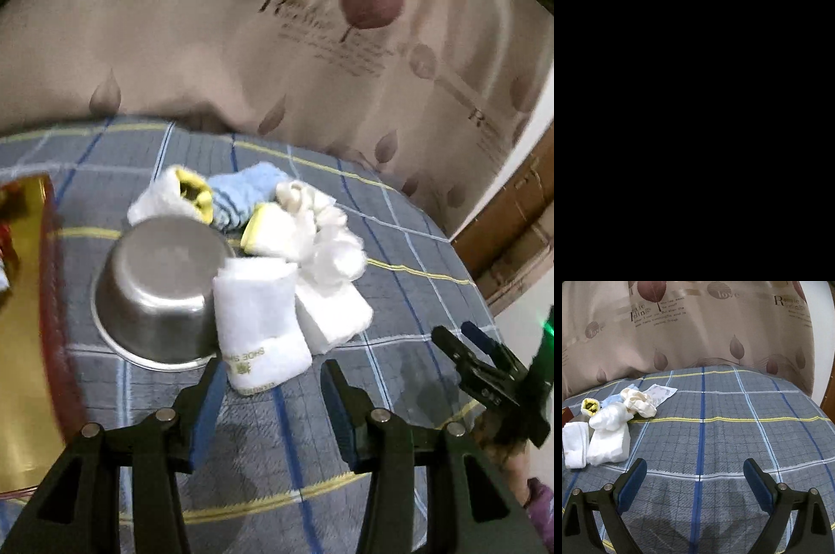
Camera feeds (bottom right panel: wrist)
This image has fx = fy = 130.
the spot at pixel (730, 454) compared to the beige curtain at pixel (696, 333), nearer: spot at pixel (730, 454)
real distance the beige curtain at pixel (696, 333) to the spot at pixel (718, 330) (centimetres): 7.7
distance camera to the spot at pixel (654, 480) (centimetres): 13.9
the spot at pixel (654, 480) ↔ the spot at pixel (741, 378) distance (centimetres): 33.6
